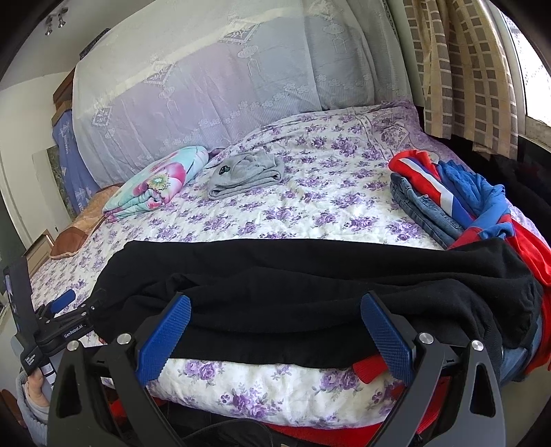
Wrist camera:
Pixel x=212, y=196 is how far from the camera (mm)? Number only.
626
Quick check: how far is pixel x=212, y=196 from pixel x=420, y=210 (mm)? Number only.
555
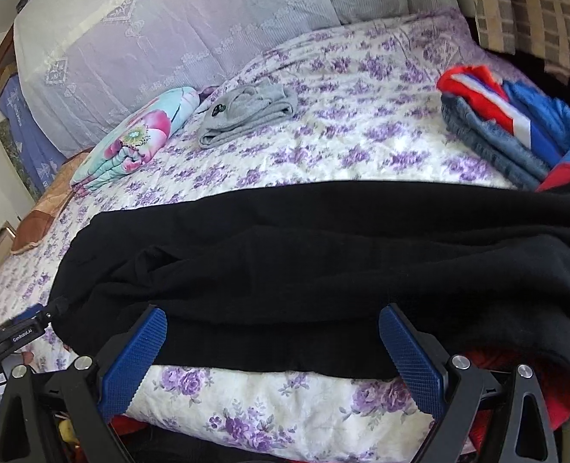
Pixel x=383, y=346 is how far from the camera (mm)? Number only.
154
Quick check: how far is pixel x=383, y=346 from pixel x=274, y=329 (mm)? Number only.
82
